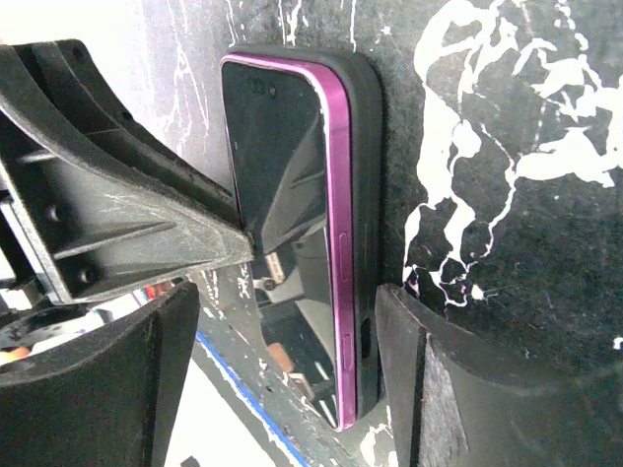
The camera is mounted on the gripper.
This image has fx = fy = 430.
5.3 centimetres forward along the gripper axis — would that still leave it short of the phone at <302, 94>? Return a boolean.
False
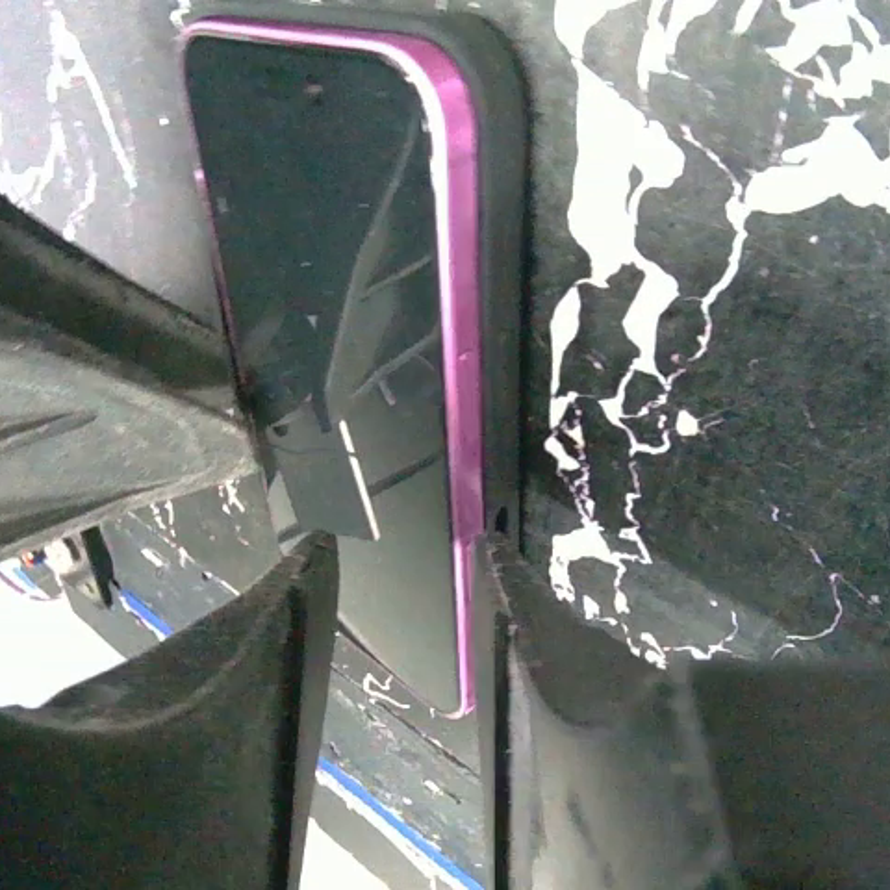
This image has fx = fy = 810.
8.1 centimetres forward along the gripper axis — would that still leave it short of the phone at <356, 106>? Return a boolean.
False
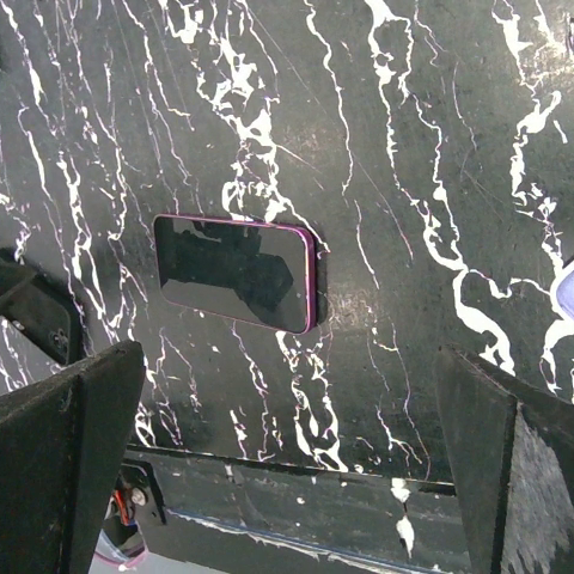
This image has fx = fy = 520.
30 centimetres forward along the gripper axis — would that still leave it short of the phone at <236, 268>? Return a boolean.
False
